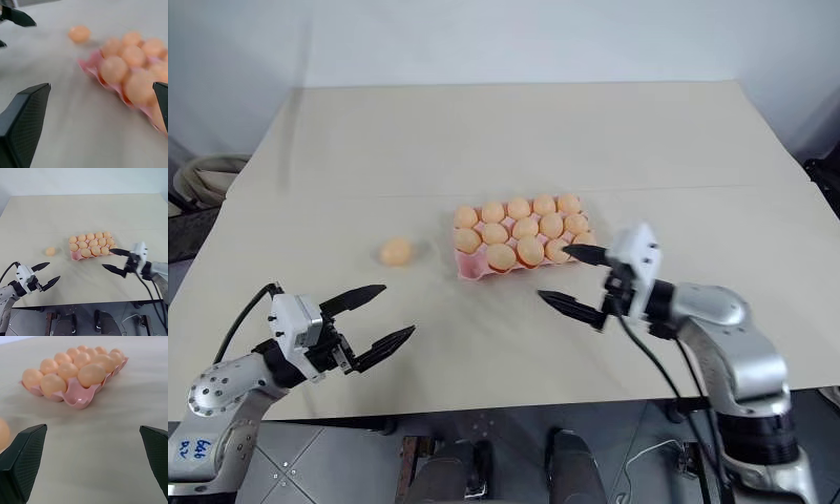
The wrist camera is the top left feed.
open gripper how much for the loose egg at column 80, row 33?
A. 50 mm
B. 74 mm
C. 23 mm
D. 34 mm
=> A
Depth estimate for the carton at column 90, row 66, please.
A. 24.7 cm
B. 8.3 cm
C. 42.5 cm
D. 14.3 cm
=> A
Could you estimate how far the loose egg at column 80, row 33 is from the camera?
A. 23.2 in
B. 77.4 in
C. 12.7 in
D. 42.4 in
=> C
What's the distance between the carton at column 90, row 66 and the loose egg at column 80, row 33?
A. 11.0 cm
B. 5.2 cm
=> A
